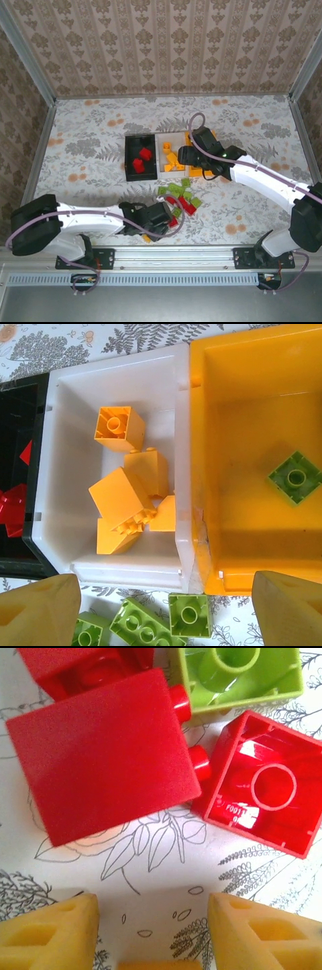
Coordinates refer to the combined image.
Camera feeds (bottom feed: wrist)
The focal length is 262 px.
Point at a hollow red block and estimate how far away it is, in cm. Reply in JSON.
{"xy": [274, 792], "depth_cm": 7.7}
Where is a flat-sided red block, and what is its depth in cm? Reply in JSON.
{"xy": [103, 758], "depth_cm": 6.0}
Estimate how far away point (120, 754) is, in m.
0.060
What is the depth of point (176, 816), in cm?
9.3
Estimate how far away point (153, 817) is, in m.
0.093
